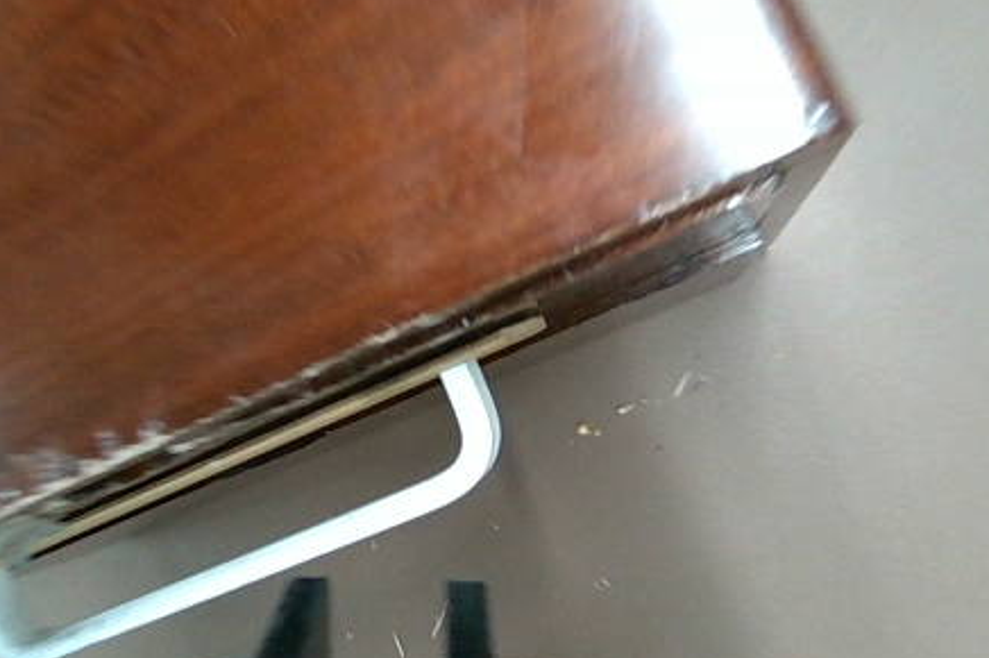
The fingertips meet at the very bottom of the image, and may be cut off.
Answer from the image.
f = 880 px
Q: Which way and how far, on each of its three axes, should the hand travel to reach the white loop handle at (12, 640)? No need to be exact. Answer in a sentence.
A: The end effector reaches the white loop handle at (12, 640) with its fingertips after moving 111 mm to the left, 42 mm down and 81 mm forward.
